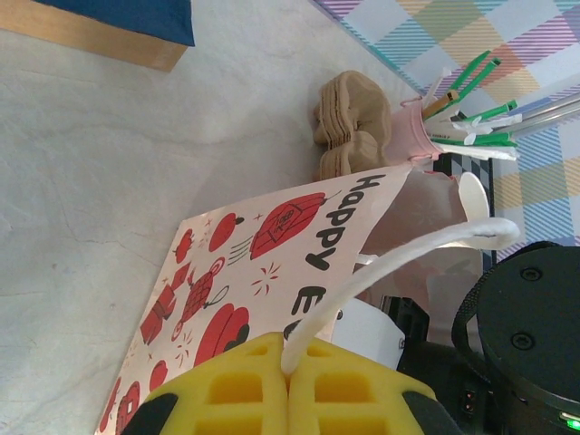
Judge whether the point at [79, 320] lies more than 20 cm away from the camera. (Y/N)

Y

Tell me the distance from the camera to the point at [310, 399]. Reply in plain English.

About 6 cm.

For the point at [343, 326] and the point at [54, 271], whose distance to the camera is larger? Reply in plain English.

The point at [54, 271] lies farther out.

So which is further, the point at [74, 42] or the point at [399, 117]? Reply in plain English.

The point at [399, 117] lies farther out.

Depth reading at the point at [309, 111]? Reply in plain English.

Depth: 54 cm.

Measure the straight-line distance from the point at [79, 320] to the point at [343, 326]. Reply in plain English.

Straight line: 26 cm.

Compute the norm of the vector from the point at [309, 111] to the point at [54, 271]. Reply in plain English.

Approximately 40 cm.

